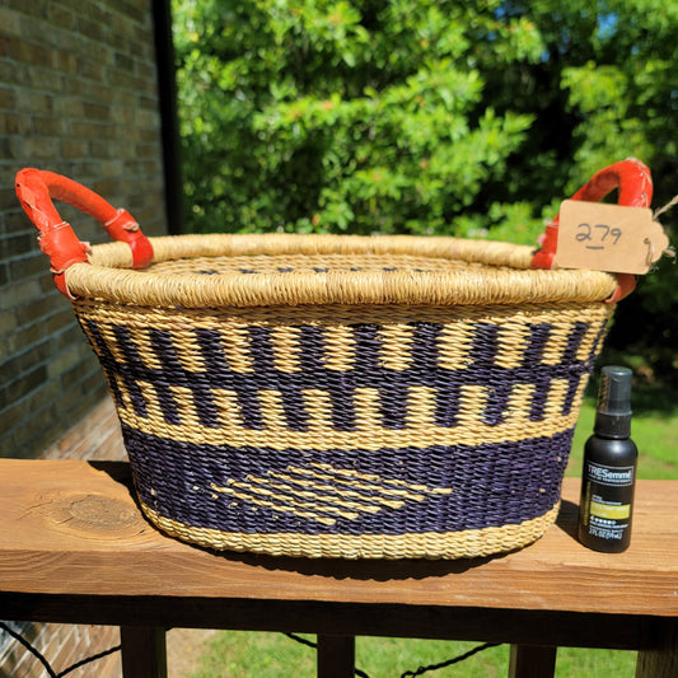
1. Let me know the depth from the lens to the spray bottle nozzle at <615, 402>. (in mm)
718 millimetres
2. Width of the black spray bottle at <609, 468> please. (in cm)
3.5 centimetres
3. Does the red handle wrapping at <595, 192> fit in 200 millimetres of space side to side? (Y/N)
Y
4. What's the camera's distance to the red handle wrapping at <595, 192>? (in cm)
79.2 centimetres
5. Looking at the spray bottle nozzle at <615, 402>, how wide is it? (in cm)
2.1 centimetres
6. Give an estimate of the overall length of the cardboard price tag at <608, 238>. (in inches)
2.8 inches
